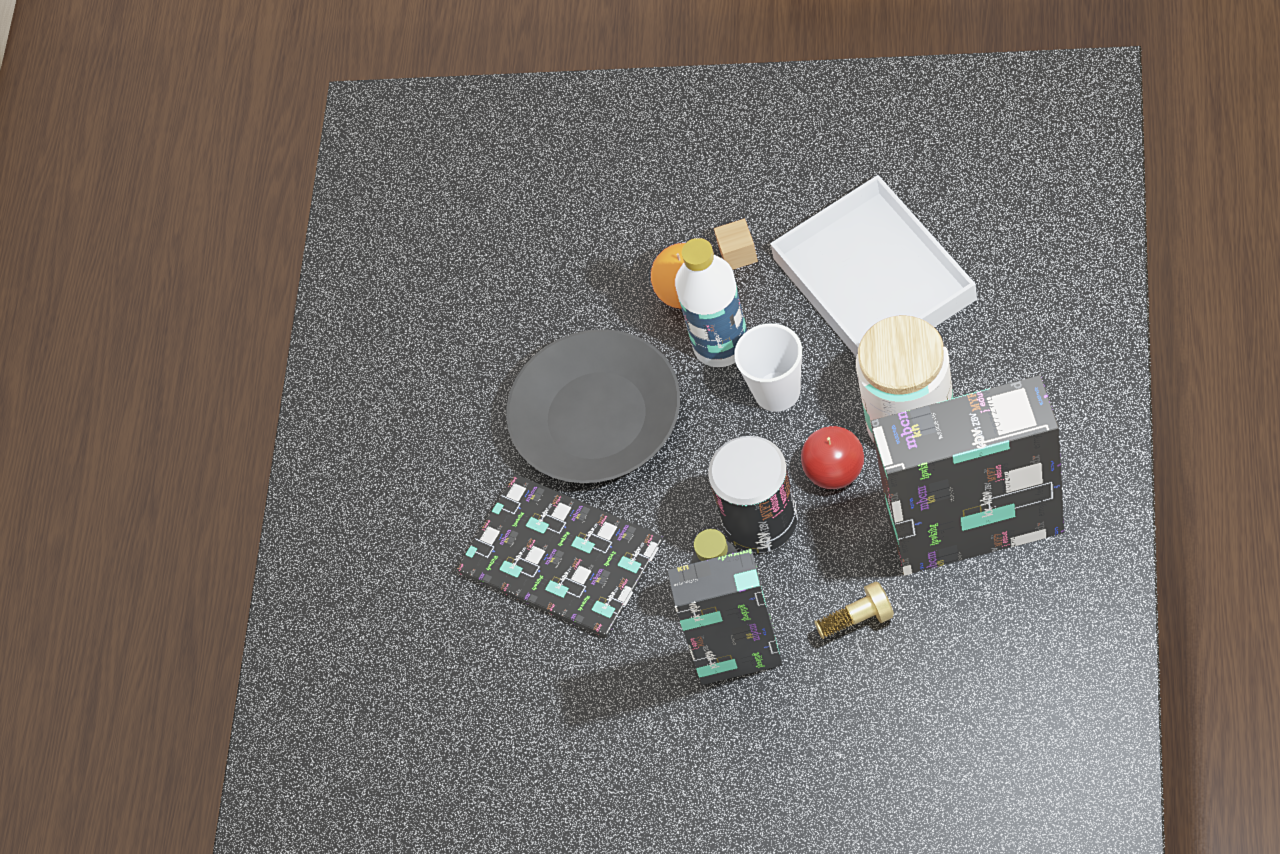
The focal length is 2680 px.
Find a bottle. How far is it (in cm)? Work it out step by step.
Location: (709, 304)
Edges: (682, 309), (738, 295)
Size in pixels = √((738 − 682)² + (309 − 295)²) = 58 px
Actual size ≈ 5.7 cm
Depth = focal length × actual size ÷ size in pixels = 2680 × 5.7 ÷ 58 = 263.4 cm
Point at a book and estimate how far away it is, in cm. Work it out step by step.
Location: (560, 555)
Edges: (536, 607), (582, 503)
Size in pixels = √((582 − 536)² + (607 − 503)²) = 114 px
Actual size ≈ 11.8 cm
Depth = focal length × actual size ÷ size in pixels = 2680 × 11.8 ÷ 114 = 277.4 cm
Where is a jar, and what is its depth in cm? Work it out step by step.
Location: (901, 367)
Edges: (859, 384), (949, 367)
Size in pixels = √((949 − 859)² + (384 − 367)²) = 92 px
Actual size ≈ 8.7 cm
Depth = focal length × actual size ÷ size in pixels = 2680 × 8.7 ÷ 92 = 253.4 cm
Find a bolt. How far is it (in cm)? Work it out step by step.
Location: (857, 611)
Edges: (819, 631), (887, 597)
Size in pixels = √((887 − 819)² + (631 − 597)²) = 76 px
Actual size ≈ 7.2 cm
Depth = focal length × actual size ÷ size in pixels = 2680 × 7.2 ÷ 76 = 253.9 cm
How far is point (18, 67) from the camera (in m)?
3.861
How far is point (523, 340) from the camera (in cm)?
277.4
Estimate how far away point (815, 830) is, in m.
2.460
